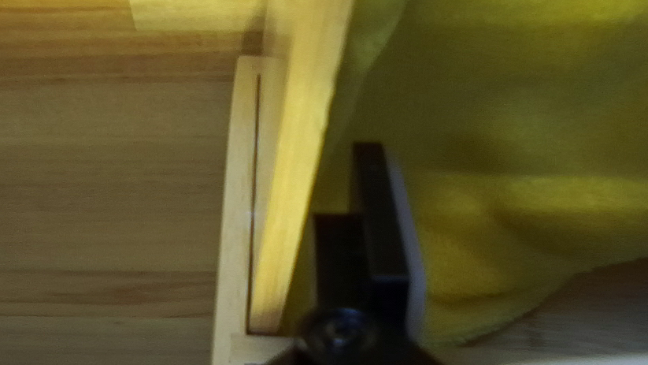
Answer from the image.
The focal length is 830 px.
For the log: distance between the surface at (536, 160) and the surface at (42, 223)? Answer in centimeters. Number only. 17.6
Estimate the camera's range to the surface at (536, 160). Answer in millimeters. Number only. 212
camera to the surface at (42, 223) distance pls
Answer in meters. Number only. 0.294
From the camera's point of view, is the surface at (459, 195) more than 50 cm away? No
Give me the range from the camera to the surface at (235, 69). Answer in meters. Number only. 0.226
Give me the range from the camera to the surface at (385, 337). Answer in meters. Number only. 0.101
